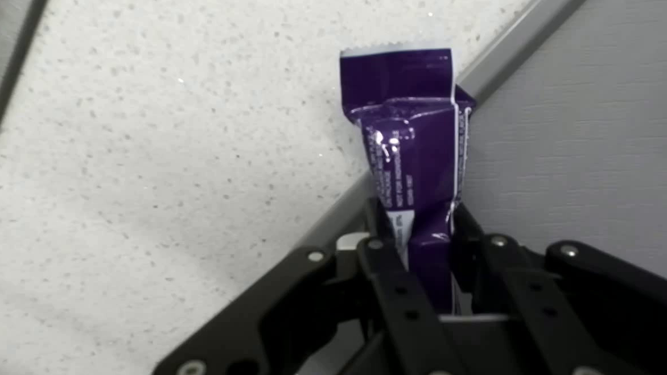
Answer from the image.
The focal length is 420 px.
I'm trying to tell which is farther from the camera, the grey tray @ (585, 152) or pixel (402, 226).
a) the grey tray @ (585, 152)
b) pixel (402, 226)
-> a
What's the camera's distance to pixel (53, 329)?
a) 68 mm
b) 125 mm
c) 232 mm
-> c
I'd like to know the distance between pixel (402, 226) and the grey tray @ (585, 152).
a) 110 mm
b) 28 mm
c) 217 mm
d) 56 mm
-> a
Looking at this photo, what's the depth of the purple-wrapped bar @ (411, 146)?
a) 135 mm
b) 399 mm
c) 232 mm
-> a
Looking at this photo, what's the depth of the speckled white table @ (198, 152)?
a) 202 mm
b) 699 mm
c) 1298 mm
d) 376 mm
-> a
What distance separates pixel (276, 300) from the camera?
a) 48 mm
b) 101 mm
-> b
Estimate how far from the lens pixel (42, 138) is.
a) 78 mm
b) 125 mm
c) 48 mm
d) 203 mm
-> d
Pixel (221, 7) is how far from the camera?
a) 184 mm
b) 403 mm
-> a
